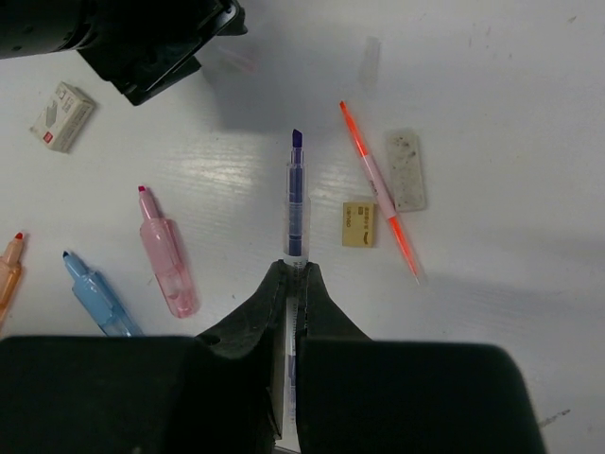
(1) How long is the white eraser at [68, 109] at its longest point (cm)? Just the number.
Solution: 5.7
(2) Tell me the distance from the viewpoint to the pen at [91, 288]. Report lengths in cm. Just the number.
Solution: 32.2
(3) If I'm looking through this camera, how far away is the white eraser at [68, 109] (cm)? Just the number.
Solution: 31.7
